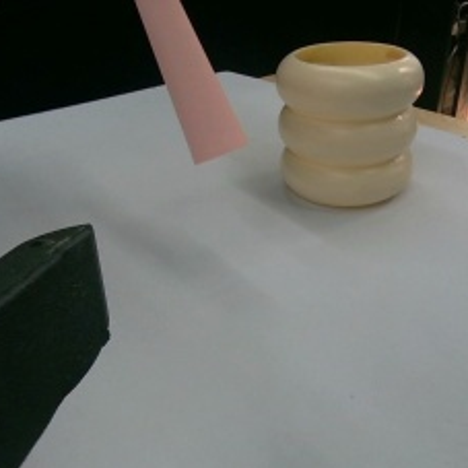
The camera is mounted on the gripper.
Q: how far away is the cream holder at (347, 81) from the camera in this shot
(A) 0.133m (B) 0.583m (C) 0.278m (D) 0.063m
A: C
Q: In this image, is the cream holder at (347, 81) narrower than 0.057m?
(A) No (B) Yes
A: A
